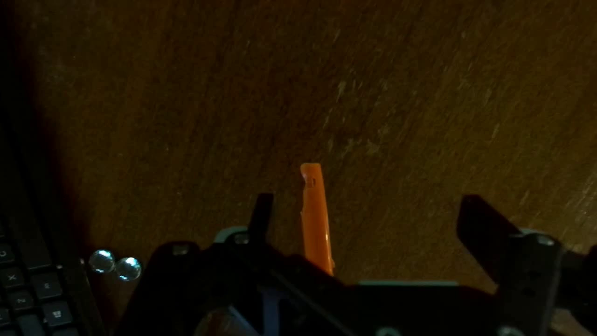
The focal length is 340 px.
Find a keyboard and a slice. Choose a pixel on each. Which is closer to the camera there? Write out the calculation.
Keyboard: at (35, 280), depth ≈ 24.4 cm
Slice: at (317, 222), depth ≈ 21.7 cm
Comparison: 21.7 < 24.4
Closer: slice
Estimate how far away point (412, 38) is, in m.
0.234
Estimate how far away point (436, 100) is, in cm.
24.6
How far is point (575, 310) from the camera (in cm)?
11.5
